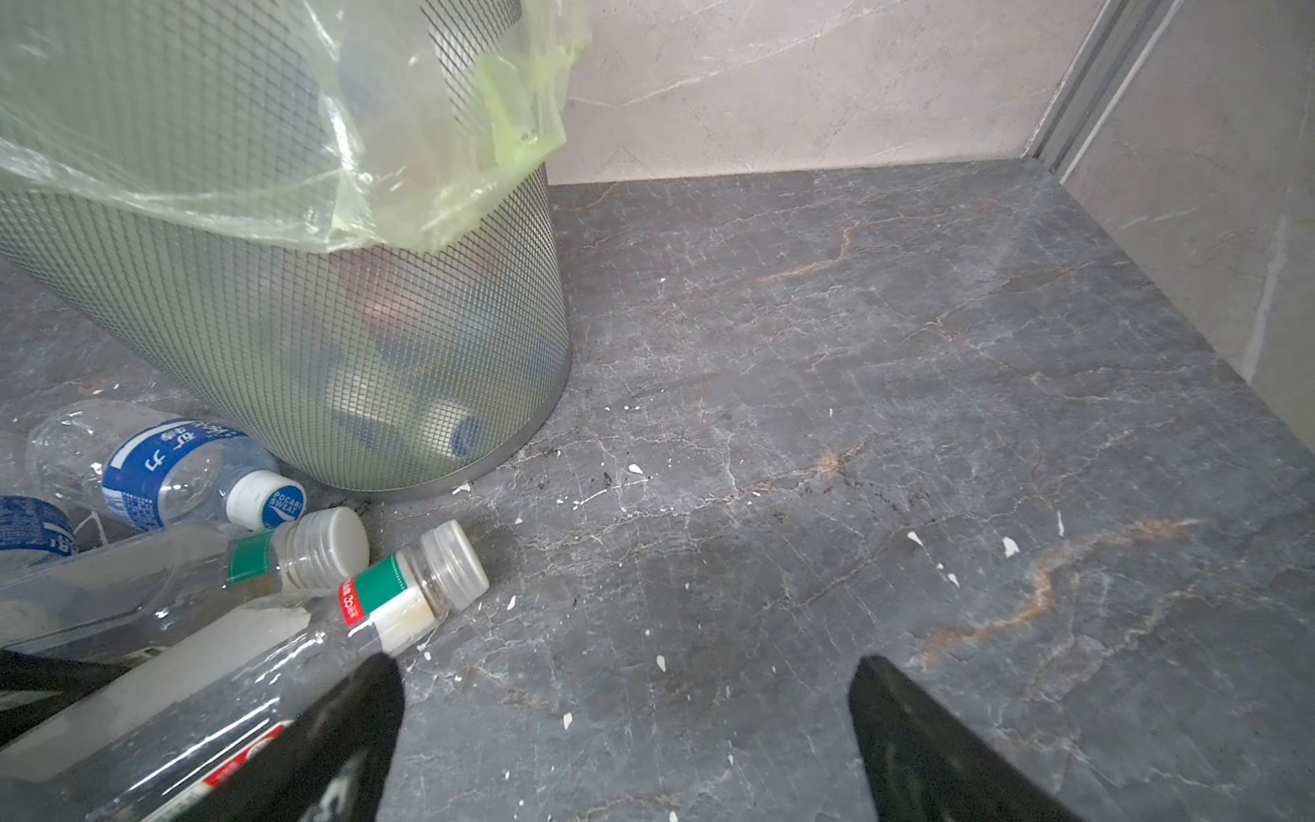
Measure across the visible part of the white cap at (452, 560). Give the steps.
Actual size ≈ 3.9 cm
Edges: (436, 528), (473, 600)
Size in the image = sqrt((473 - 436)^2 + (600 - 528)^2) = 81 px
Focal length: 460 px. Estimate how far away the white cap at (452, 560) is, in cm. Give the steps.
Depth = focal length * actual size / size in the image = 460 * 3.9 / 81 = 22.1 cm
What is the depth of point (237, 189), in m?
0.138
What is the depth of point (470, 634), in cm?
24.3
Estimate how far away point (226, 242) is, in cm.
15.3
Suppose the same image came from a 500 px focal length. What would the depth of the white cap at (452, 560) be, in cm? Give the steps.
Depth = focal length * actual size / size in the image = 500 * 3.9 / 81 = 24.1 cm
